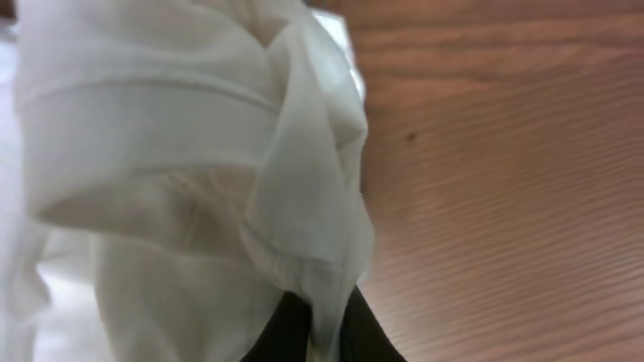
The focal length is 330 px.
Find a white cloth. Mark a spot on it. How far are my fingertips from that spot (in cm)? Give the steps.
Where the fingertips would meet: at (321, 297), depth ~ 9.5 cm
White cloth: at (181, 151), depth ~ 15.8 cm
Ahead = object depth - fingertip depth = 15.8 - 9.5 = 6.3 cm
Right of the fingertips ~ -6.8 cm
Down from the fingertips ~ -4.8 cm
Straight-line distance = sqrt(ahead**2 + right**2 + down**2) = sqrt(6.3**2 + (-6.8)**2 + (-4.8)**2) = 10.4 cm
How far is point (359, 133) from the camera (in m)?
0.173
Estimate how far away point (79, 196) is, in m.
0.151
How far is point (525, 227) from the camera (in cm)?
19.2
